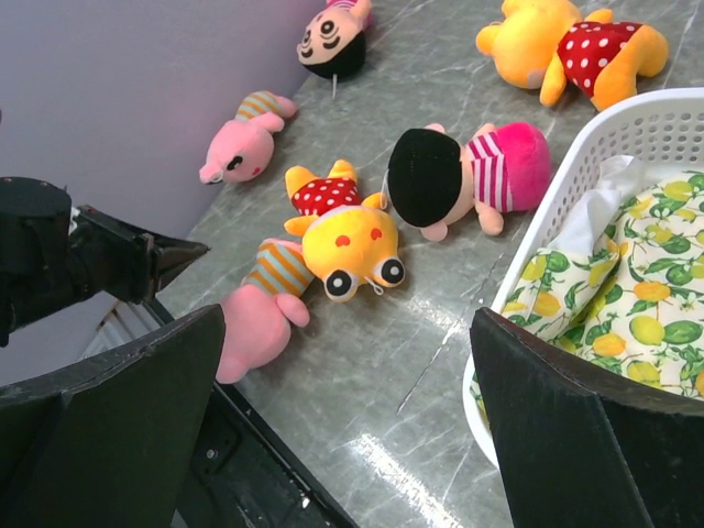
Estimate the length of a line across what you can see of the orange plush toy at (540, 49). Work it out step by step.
True size ≈ 20.4 cm
Opposite edges: (478, 36), (656, 74)
Size in the image = √((656 - 478)² + (74 - 36)²) = 182 px
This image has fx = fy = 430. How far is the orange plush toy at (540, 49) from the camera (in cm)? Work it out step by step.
Distance = focal length · true size / size in the image = 430 · 20.4 / 182 = 48.2 cm
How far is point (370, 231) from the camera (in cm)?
48.4
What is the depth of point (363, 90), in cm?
70.6
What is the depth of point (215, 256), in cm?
69.7
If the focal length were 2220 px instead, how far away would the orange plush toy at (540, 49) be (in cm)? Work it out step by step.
Distance = focal length · true size / size in the image = 2220 · 20.4 / 182 = 248.8 cm
